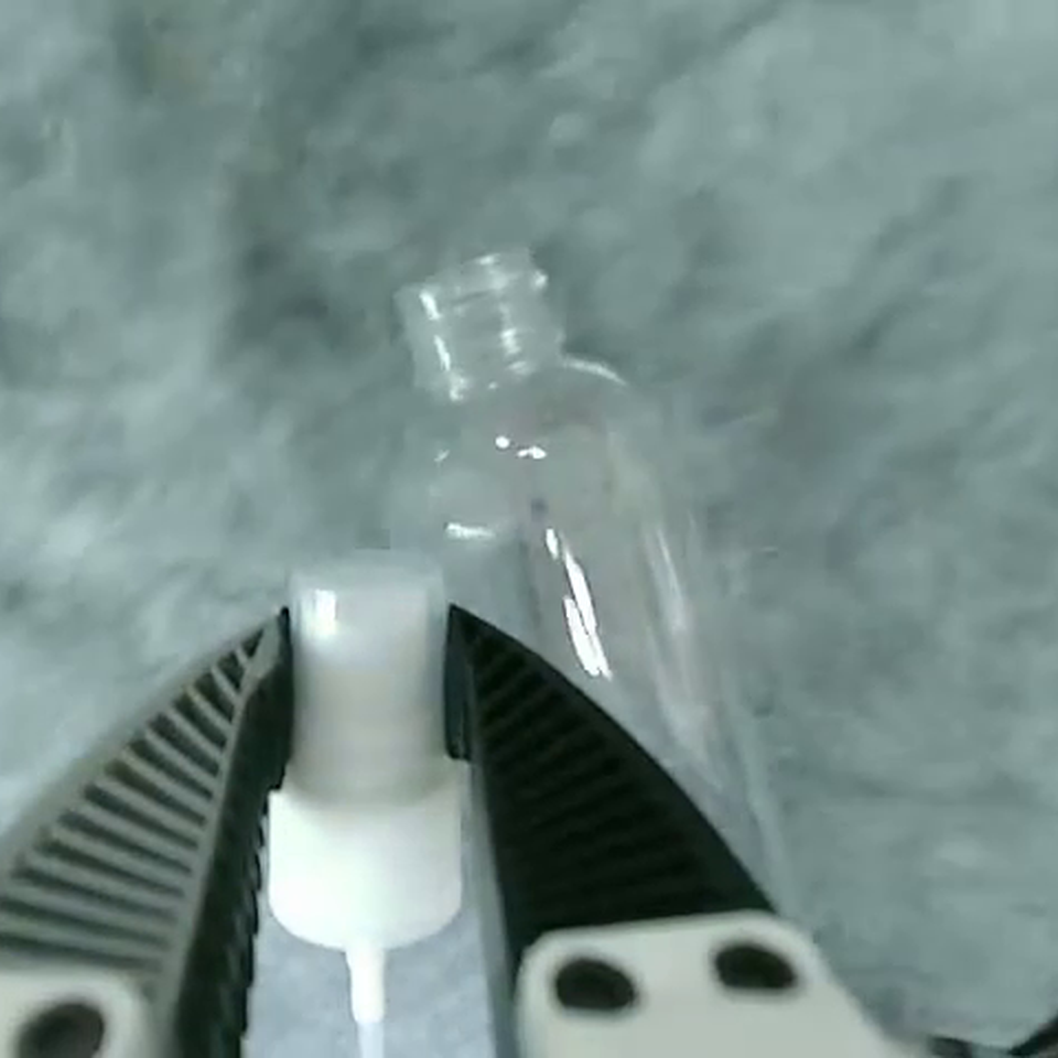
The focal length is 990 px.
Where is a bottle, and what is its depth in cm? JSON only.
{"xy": [545, 505], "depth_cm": 15.0}
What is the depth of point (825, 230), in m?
0.135
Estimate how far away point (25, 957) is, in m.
0.079
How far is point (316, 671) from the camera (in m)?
0.127
